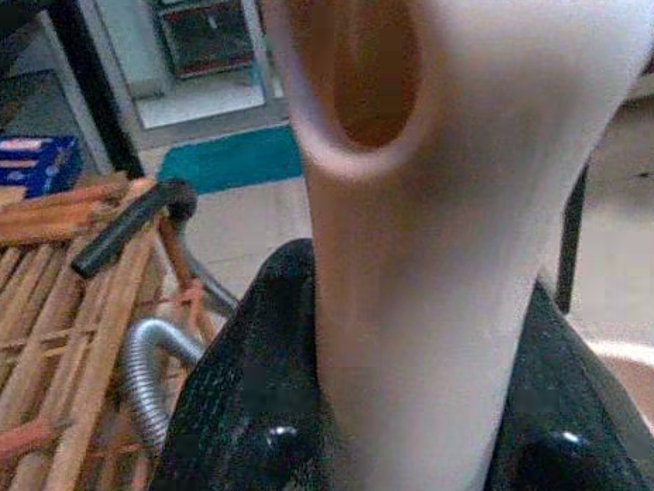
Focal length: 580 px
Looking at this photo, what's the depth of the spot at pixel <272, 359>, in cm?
It's about 6.3 cm away.
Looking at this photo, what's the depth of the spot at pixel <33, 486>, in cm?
It's about 44.9 cm away.
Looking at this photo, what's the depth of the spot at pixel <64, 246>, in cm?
It's about 72.6 cm away.
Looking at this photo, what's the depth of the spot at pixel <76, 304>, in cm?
It's about 64.5 cm away.
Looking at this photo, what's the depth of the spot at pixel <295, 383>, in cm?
It's about 6.1 cm away.
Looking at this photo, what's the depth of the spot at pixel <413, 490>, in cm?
It's about 6.3 cm away.
